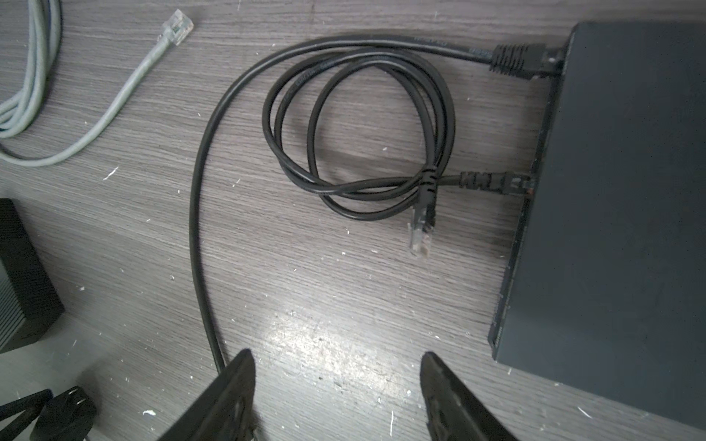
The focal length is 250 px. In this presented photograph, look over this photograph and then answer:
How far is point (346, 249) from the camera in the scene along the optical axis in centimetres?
17.4

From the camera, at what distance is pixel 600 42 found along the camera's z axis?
112 mm

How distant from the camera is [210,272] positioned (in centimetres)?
20.7

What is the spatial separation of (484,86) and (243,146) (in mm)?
169

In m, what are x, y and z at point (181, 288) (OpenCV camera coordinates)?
(-0.136, 0.054, 0.216)

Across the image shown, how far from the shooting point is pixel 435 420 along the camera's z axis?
7.7cm

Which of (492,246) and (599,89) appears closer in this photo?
(599,89)

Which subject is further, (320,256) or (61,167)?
(61,167)

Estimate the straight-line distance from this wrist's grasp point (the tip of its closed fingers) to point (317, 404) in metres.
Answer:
0.119

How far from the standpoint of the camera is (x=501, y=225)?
0.147m

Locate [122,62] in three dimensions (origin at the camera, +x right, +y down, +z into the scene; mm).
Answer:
(-196, -137, 225)

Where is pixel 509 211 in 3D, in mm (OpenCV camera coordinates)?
(101, -6, 145)

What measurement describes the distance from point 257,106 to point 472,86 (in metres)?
0.148

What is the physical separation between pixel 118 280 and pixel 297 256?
19.0cm

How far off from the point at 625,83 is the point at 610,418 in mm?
162

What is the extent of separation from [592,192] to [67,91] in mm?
424

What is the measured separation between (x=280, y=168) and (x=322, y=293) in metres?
0.092

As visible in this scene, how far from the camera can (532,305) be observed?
4.83 inches

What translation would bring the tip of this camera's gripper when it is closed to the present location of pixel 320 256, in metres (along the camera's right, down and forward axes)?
(-0.012, -0.027, 0.085)

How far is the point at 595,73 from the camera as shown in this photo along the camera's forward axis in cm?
11.2

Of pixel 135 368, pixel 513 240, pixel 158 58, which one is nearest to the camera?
pixel 513 240

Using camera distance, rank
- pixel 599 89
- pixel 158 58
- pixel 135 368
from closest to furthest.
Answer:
pixel 599 89 → pixel 158 58 → pixel 135 368

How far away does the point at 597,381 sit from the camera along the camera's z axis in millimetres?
116

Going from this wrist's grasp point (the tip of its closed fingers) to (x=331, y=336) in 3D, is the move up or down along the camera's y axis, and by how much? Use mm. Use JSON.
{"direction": "down", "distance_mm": 27}

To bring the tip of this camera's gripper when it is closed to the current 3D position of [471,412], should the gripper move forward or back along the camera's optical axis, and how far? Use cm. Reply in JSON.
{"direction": "back", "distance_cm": 3.4}

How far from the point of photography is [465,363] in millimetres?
155
